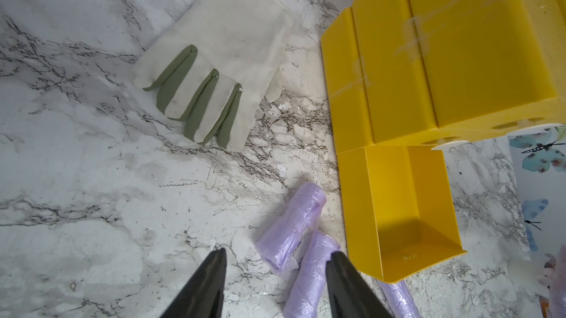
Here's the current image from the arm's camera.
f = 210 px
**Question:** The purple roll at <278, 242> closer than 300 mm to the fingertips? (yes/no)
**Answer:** yes

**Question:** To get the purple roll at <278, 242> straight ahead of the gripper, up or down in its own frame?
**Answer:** down

